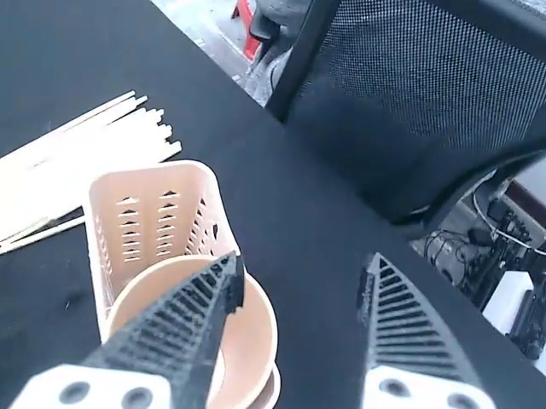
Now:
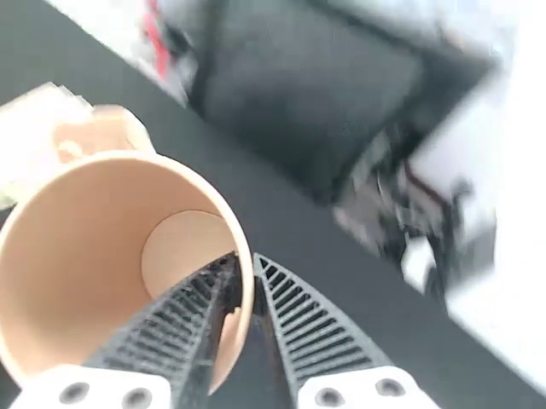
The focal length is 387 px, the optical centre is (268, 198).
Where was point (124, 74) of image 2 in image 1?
[202, 76]
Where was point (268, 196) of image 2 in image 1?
[356, 246]
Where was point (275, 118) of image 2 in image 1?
[371, 131]
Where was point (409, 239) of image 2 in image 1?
[505, 266]
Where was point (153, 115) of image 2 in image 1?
[229, 130]
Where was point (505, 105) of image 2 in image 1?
out of view
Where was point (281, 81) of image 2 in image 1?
[387, 91]
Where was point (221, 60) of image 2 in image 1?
[315, 61]
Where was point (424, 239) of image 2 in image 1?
[523, 268]
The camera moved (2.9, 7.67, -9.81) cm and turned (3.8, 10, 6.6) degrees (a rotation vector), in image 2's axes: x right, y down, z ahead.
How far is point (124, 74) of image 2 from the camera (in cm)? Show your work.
In image 1: (202, 76)
Lens distortion: small
Without the rotation = (202, 76) rotated by (-3.8, -10, -6.6) degrees = (119, 111)
Disparity in y = 111 - 74 = 37 px
Pixels from centre = 111 - 198 = -87 px
Depth = (focal length * move down - pixels from centre * move ahead) / disparity = (387 * 7.67 - (-87) * (-9.81)) / 37 = (2968.29 - 853.47) / 37 = 2114.82 / 37 = 57.2 cm
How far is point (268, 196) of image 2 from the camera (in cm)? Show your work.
In image 1: (356, 246)
Lens distortion: small
Without the rotation = (356, 246) rotated by (-3.8, -10, -6.6) degrees = (294, 264)
Disparity in y = 264 - 196 = 68 px
Pixels from centre = 264 - 198 = 66 px
Depth = (focal length * move down - pixels from centre * move ahead) / disparity = (387 * 7.67 - 66 * (-9.81)) / 68 = (2968.29 - (-647.46)) / 68 = 3615.75 / 68 = 53.2 cm
